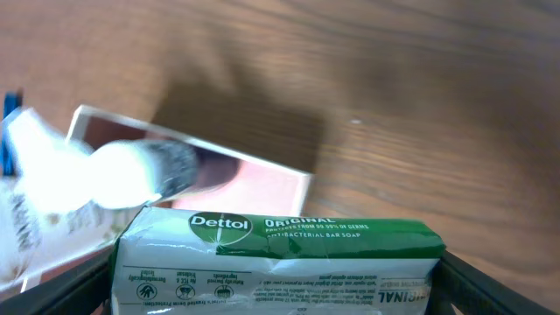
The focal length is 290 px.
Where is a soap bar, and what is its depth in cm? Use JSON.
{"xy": [203, 262], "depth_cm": 7.0}
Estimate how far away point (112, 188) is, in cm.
17.0
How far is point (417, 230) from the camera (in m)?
0.078
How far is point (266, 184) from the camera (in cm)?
28.4
